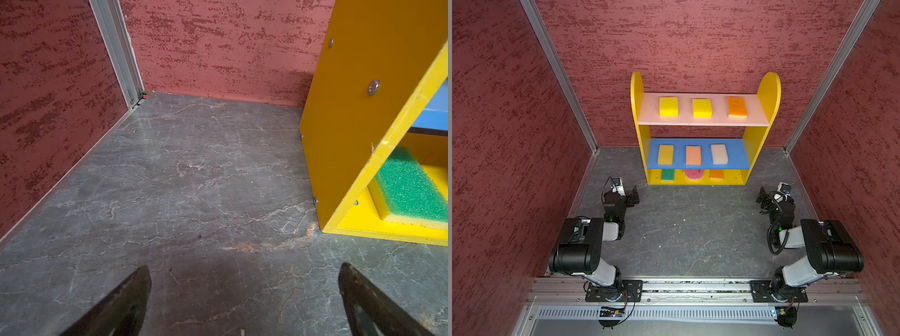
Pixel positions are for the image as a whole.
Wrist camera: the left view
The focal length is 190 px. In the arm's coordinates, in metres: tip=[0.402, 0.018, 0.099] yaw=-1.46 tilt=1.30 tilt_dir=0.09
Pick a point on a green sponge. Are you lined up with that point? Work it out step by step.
Green sponge: at (411, 189)
Where the gripper would land, going straight down: (235, 320)
Error right in the picture ≈ 0.201 m
Error up in the picture ≈ 0.107 m
Picture right, in the arm's axes = (cos(yaw), sin(yaw)) = (cos(-1.46), sin(-1.46)) = (0.111, -0.994)
Picture up, in the arm's axes = (-sin(yaw), cos(yaw)) = (0.994, 0.111)
Move = error right × picture right + error up × picture up = 0.201 × (0.111, -0.994) + 0.107 × (0.994, 0.111) = (0.129, -0.188) m
Goal = tip + move = (0.402, 0.018) + (0.129, -0.188) = (0.531, -0.170) m
Distance to move = √(0.129² + (-0.188)²) = 0.228 m
Lined up (within 0.02 m)? 0.228 ≥ 0.02, so no
